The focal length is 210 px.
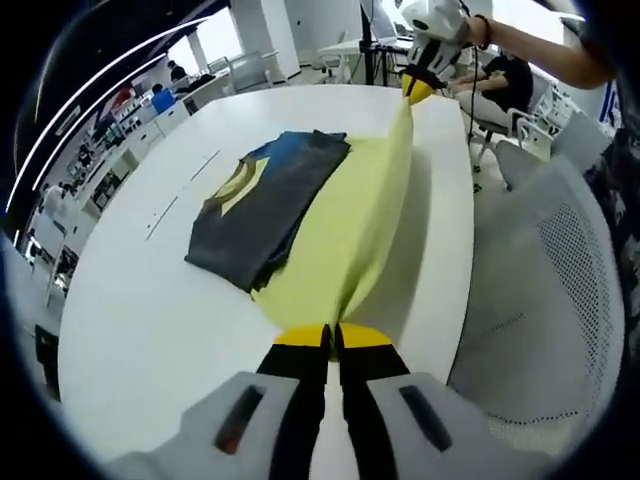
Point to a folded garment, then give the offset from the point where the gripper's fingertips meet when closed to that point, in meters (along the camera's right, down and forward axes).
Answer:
(266, 204), offset (-0.093, -0.096, 0.185)

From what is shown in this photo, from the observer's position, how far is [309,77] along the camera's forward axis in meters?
3.220

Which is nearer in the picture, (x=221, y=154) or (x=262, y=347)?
(x=262, y=347)

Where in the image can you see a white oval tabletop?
[150, 320]

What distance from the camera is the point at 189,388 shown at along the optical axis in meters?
0.170

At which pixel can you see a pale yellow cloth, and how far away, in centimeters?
(345,234), 26.4 centimeters

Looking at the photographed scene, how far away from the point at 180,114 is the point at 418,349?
2665mm

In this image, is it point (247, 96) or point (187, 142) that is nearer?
point (187, 142)

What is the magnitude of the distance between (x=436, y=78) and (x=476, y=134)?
175.9cm

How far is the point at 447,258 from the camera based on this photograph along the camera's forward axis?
0.740 feet

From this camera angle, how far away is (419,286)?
21.3 cm

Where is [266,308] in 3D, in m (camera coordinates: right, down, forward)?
(-0.072, 0.084, 0.223)

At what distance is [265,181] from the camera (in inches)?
13.49

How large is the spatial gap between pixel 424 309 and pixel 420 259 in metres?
0.060

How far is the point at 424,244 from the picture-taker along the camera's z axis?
0.240m

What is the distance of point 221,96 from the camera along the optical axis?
222.1cm

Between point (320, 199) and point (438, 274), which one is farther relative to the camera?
point (320, 199)

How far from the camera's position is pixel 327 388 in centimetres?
16.8

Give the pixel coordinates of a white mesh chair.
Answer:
[545, 299]

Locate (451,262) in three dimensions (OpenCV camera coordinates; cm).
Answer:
(14.7, 3.4, 22.2)

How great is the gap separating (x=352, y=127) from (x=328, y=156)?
0.118 m
